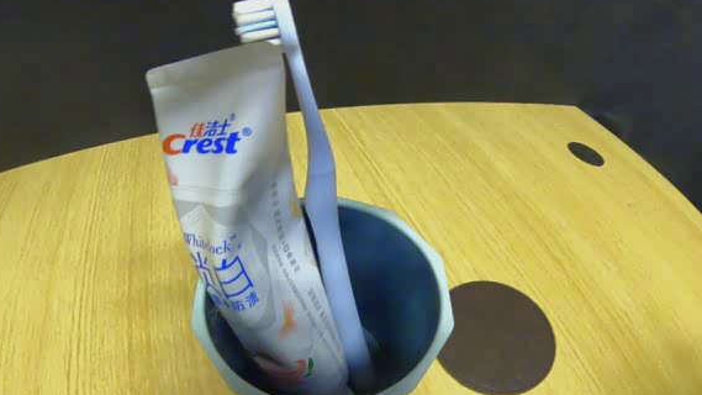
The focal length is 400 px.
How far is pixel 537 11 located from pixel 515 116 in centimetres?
17.3

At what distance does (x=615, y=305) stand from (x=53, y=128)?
58.0cm

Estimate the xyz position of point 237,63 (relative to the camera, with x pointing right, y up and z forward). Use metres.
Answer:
(-0.027, 0.039, 0.092)

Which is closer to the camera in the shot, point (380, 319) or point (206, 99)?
point (206, 99)

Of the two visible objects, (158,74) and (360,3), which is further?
(360,3)

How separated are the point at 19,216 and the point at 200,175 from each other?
13.49 inches

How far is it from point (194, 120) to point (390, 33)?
0.387 m

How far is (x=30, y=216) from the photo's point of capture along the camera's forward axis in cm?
28.8

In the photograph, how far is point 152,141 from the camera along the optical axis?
0.392m

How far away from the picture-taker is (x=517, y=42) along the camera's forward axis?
46.0cm

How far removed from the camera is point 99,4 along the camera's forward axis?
0.890 feet

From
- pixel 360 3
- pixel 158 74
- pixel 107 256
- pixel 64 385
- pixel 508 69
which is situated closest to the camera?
pixel 158 74

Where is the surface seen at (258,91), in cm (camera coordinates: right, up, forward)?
(-2.2, 3.1, 9.4)

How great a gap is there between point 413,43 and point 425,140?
139mm

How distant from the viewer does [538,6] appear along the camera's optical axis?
411 mm

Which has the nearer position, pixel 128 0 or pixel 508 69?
pixel 128 0

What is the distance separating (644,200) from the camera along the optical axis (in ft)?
1.261

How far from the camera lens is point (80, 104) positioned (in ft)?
1.120

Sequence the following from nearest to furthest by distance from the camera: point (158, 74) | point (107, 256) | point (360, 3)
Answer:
1. point (158, 74)
2. point (107, 256)
3. point (360, 3)

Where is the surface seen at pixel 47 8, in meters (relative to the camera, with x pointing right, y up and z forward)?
(-0.268, 0.220, 0.245)

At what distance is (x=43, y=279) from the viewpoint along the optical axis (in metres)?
0.233

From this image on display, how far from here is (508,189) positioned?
0.364 metres
